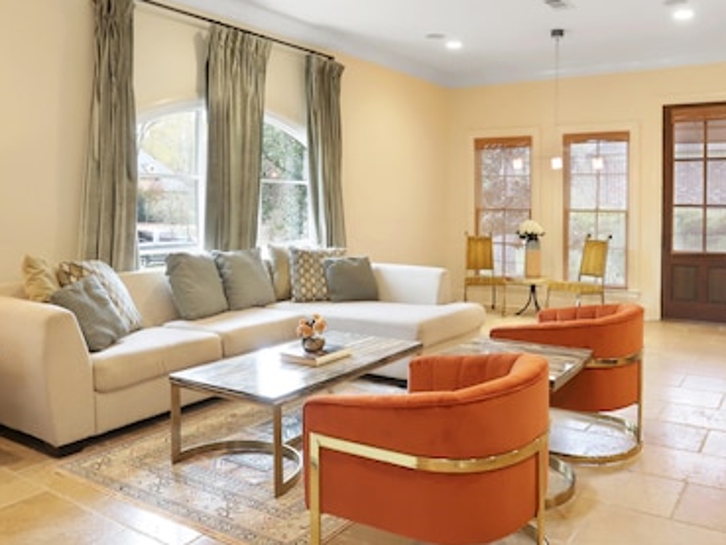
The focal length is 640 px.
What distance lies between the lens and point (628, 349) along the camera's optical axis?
3184 mm

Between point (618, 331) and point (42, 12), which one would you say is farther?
point (42, 12)

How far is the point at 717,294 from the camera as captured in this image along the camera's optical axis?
6.51 metres

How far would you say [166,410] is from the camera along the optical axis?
393 centimetres

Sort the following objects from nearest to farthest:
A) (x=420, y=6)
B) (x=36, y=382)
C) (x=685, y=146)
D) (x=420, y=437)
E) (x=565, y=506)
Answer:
(x=420, y=437) → (x=565, y=506) → (x=36, y=382) → (x=420, y=6) → (x=685, y=146)

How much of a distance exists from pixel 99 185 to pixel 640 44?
5141 mm

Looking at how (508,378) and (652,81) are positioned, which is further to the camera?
(652,81)

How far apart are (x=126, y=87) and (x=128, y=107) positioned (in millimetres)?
134

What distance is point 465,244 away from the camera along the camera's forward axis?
26.7ft

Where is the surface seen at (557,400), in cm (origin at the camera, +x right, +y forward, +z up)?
(99, 320, -64)

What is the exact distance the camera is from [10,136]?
4.10m

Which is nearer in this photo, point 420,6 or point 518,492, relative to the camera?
point 518,492

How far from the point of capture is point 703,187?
6492 mm

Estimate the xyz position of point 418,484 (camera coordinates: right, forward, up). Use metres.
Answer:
(0.18, 2.01, -0.65)

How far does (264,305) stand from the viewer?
511 centimetres

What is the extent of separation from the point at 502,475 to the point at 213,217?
3738 mm

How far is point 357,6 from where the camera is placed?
5.28 metres

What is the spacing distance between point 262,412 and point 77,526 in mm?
1433

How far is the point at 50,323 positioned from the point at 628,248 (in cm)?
581

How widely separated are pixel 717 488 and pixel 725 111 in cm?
485

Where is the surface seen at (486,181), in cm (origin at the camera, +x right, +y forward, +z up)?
(158, 799, 115)

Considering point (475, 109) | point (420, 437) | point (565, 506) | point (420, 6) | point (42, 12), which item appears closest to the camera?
point (420, 437)

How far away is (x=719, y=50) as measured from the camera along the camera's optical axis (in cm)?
615
